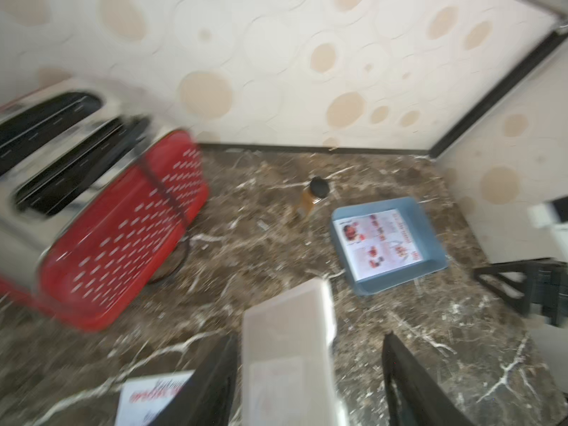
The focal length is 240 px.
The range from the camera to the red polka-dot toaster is 9.1 in.
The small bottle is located 14.7 in from the end effector's fingertips.
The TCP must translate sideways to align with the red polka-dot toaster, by 8.7 in to the left.
